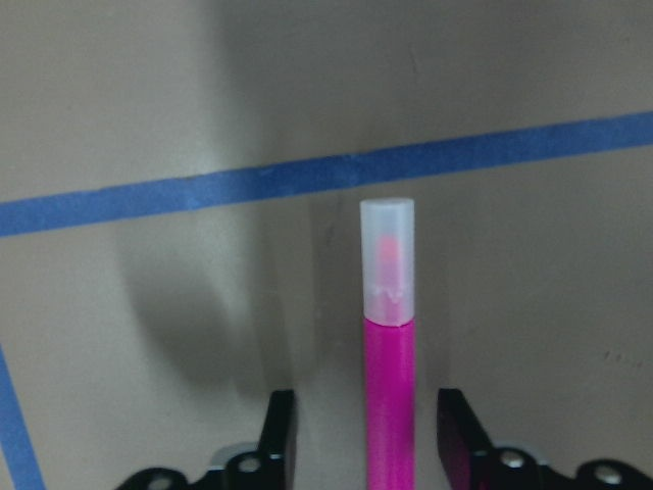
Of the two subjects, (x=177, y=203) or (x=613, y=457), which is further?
(x=613, y=457)

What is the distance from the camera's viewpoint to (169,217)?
14.2cm

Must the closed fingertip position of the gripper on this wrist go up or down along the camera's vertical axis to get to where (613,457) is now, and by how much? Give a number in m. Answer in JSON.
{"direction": "down", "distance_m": 0.019}

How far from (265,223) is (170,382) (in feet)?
0.202

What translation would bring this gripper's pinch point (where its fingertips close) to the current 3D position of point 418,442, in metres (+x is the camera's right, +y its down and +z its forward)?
(0.019, 0.011, 0.005)

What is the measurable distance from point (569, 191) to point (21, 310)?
174mm

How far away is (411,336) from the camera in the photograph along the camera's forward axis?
0.483 ft

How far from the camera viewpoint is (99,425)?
156mm

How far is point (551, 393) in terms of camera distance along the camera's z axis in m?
0.163

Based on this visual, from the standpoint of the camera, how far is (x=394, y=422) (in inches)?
5.77

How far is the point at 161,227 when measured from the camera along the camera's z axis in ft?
0.468

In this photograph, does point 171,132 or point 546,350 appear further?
point 546,350

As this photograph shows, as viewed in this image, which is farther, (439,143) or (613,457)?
(613,457)

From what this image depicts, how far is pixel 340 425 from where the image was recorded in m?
0.161

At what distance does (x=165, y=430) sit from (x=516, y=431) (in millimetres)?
121

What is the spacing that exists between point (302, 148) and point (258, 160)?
0.013 meters

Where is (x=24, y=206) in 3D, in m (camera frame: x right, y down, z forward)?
(-0.090, -0.012, 0.139)

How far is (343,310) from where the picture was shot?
152 millimetres

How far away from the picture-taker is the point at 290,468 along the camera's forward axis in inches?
4.69

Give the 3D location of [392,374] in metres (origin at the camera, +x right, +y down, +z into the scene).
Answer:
(0.019, 0.039, 0.146)

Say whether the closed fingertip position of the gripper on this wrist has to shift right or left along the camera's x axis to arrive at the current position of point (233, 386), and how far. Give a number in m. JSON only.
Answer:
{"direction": "left", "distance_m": 0.044}

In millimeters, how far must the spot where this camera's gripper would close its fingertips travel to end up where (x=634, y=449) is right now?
100

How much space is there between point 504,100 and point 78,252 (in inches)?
5.34

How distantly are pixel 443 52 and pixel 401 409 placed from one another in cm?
10.8

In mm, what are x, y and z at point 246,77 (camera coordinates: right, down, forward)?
(-24, -48, 135)
